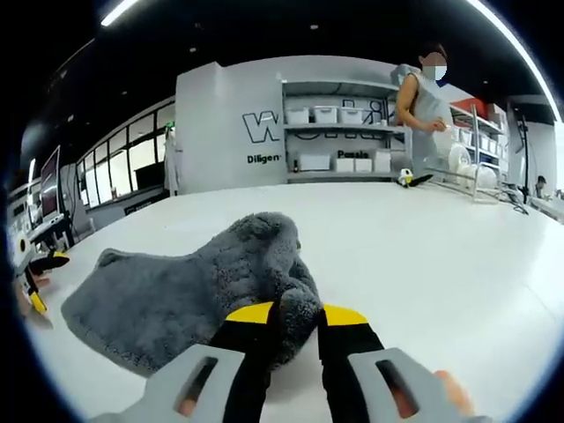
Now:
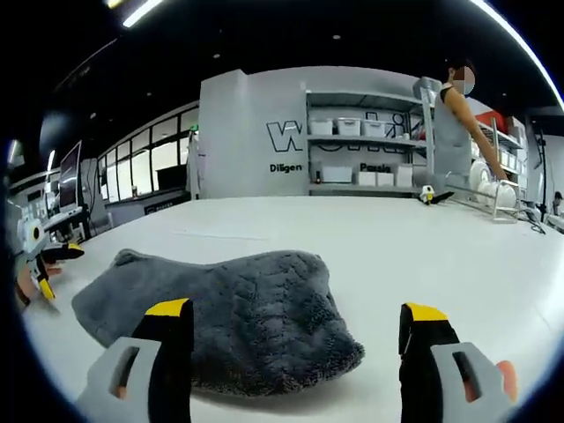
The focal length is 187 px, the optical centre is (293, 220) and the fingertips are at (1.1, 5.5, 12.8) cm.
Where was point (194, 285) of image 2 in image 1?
[176, 277]
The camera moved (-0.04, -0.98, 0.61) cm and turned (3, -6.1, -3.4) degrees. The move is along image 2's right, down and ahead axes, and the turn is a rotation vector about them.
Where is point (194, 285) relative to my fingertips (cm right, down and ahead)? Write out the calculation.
In image 1: (176, 277)
Lens distortion: too large to triangulate
Depth by eye ≈ 18.7 cm
Right of the camera ≈ -11.6 cm
Down from the camera ≈ 7.6 cm
Offset = (right, down, depth) − fingertips = (-11.6, 7.6, 18.7) − (1.1, 5.5, 12.8) = (-12.7, 2.1, 5.9) cm
Between the fingers? no
